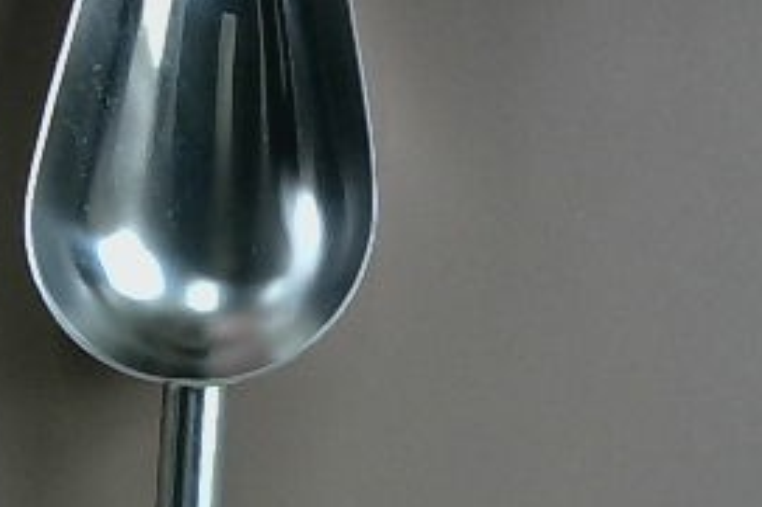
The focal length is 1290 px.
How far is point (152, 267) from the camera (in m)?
0.372
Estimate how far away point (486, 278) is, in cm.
39.3
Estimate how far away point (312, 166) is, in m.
0.370
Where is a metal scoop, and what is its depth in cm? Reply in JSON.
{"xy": [203, 169], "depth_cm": 37.9}
